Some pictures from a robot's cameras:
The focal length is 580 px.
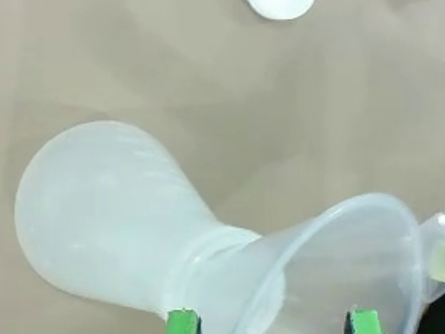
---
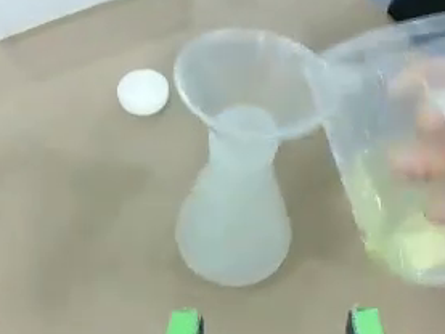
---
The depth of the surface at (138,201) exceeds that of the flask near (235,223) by 10.6 cm.
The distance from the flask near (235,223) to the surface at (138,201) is 13.9 cm.
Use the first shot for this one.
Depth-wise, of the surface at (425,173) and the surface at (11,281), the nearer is the surface at (11,281).
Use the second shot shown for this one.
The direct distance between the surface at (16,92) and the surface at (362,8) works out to 43.3 cm.
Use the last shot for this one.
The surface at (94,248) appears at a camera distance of 51.8 cm.
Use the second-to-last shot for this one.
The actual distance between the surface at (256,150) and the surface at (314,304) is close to 21.1 cm.
